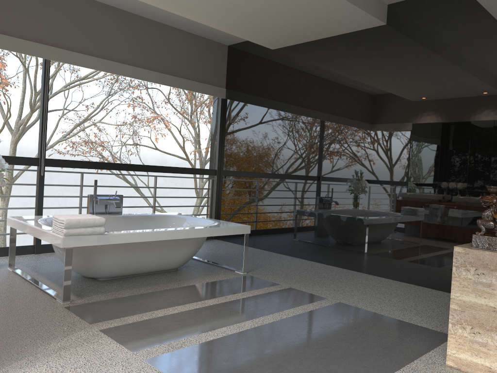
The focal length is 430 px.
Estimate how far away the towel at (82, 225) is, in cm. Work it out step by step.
Opposite edges: (52, 225), (105, 224)
Physical size: about 41.4 cm
Apparent size = sqrt((105 - 52)^2 + (225 - 224)^2) = 53 px
Depth = focal length * physical size / apparent size = 430 * 41.4 / 53 = 335.9 cm
